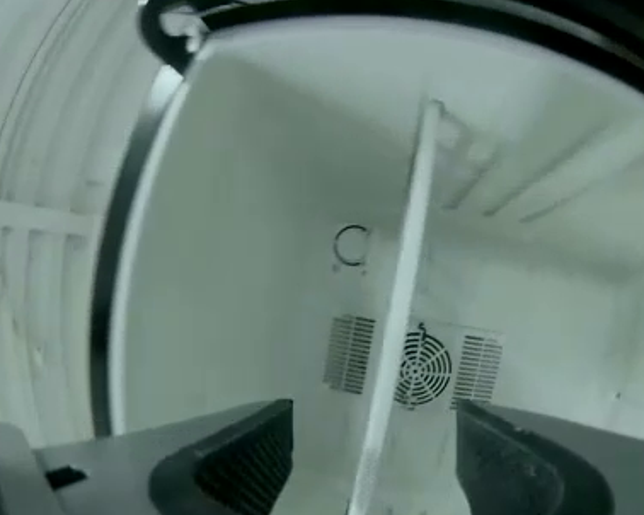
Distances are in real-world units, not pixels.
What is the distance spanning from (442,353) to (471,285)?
8.3cm

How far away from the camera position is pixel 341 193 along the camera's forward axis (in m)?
0.263

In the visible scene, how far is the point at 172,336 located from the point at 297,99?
0.159 metres

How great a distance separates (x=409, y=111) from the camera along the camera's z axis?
0.134 m

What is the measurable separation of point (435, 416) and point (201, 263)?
0.906 feet

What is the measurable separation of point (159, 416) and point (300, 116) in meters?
0.206

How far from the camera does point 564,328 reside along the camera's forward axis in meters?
0.213

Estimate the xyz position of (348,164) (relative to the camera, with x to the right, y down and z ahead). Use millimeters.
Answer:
(21, -78, 210)

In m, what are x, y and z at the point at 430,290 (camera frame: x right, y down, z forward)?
(0.116, 0.035, 0.258)

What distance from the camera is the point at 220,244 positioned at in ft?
0.551

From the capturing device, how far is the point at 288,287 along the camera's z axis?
272mm

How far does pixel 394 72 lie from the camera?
113 millimetres

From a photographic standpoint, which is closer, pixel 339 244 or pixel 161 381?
pixel 161 381

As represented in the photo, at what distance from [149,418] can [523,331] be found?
0.344 metres

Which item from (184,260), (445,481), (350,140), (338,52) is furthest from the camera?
(445,481)

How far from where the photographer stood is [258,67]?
13.0cm

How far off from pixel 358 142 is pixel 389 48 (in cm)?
8.0

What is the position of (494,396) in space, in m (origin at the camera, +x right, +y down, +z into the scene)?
(0.192, 0.157, 0.223)

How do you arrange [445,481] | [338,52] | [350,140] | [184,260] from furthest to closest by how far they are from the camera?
[445,481], [350,140], [184,260], [338,52]

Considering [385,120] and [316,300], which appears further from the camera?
[316,300]

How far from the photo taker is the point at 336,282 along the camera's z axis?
28.6cm

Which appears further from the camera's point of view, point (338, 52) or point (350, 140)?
point (350, 140)

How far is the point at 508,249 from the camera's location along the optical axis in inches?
9.53
